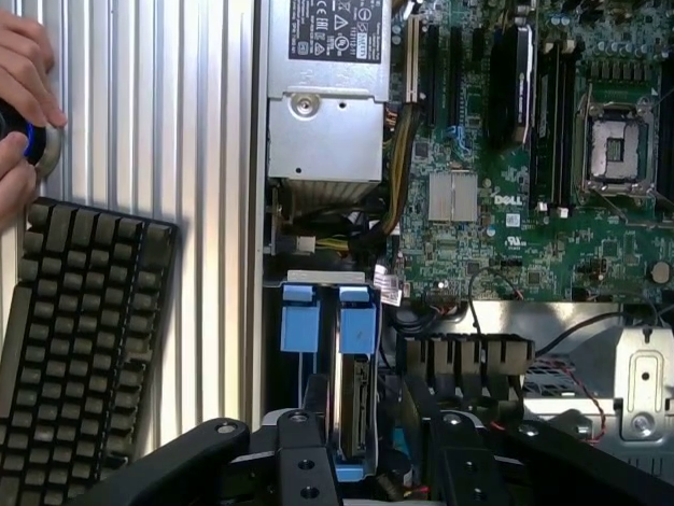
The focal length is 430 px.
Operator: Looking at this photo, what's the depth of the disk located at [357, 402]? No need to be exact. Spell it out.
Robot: two hundred fifty-five millimetres
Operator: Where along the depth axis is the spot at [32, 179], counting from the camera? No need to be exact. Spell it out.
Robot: three hundred fifty-nine millimetres
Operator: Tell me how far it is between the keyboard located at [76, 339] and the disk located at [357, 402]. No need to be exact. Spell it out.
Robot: two hundred fifty-nine millimetres
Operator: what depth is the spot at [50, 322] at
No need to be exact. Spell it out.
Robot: three hundred sixty-two millimetres
